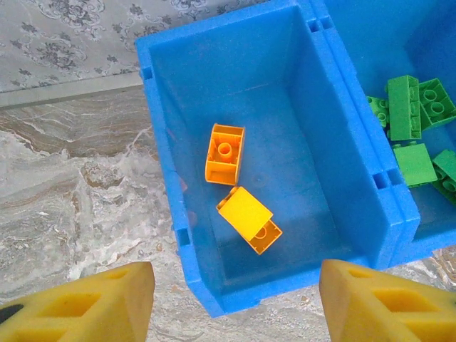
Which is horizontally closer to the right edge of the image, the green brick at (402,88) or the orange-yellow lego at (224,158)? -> The green brick.
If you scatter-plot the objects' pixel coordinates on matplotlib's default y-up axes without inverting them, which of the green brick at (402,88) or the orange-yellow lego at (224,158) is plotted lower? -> The green brick.
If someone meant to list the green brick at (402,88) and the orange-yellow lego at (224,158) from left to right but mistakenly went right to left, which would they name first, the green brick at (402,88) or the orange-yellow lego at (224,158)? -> The green brick.
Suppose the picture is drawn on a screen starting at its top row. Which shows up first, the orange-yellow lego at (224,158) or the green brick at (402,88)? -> The green brick.
